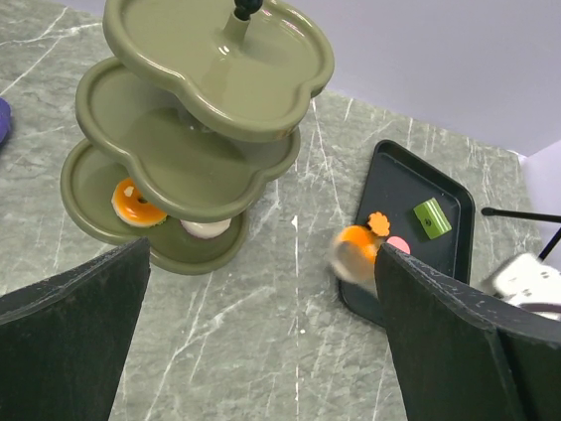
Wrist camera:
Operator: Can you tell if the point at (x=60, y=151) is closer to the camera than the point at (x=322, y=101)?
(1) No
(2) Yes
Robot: 2
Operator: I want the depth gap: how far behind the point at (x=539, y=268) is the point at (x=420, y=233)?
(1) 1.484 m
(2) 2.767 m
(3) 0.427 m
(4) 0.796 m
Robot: 3
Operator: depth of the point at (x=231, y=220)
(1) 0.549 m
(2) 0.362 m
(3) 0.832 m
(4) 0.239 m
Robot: 1
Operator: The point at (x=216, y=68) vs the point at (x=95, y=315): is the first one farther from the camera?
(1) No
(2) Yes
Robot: 2
